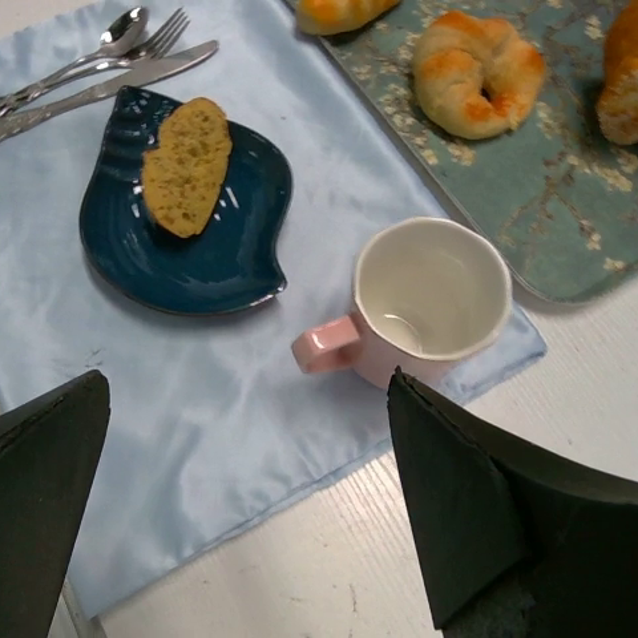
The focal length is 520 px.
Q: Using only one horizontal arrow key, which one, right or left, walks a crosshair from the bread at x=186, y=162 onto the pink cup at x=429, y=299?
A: Right
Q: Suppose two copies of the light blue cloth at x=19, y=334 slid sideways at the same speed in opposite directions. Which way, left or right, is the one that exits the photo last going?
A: Right
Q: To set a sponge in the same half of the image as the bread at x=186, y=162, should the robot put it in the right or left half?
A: Left
